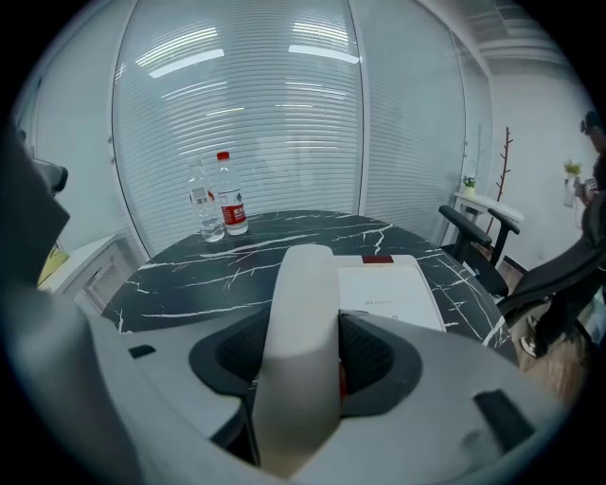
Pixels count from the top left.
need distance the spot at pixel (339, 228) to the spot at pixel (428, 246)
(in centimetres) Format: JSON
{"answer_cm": 24.4}
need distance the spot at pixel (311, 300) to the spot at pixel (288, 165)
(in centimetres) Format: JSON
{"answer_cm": 53.5}
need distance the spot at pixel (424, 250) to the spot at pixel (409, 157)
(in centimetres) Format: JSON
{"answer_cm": 62.3}
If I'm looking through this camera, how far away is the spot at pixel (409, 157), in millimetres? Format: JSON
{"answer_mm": 594}
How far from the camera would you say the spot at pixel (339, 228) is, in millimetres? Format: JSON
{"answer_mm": 399}
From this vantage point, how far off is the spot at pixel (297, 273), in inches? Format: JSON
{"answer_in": 4.9}
